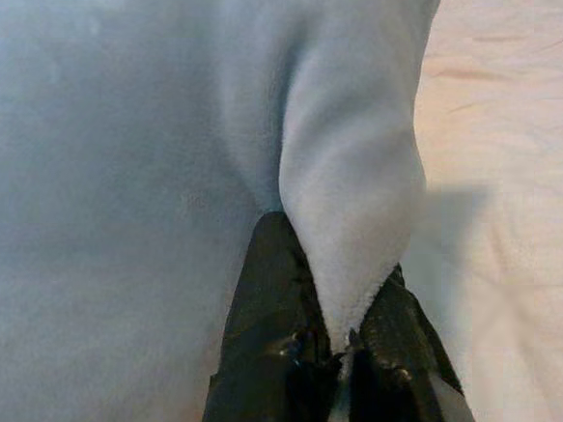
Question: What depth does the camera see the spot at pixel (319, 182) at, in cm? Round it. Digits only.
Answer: 7

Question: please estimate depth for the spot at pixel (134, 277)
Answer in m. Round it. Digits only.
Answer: 0.09

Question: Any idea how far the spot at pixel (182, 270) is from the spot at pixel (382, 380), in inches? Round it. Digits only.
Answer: 2

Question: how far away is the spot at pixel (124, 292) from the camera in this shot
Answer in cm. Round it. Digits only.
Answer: 9

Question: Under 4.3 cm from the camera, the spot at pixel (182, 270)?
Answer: no

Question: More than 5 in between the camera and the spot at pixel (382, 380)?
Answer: no

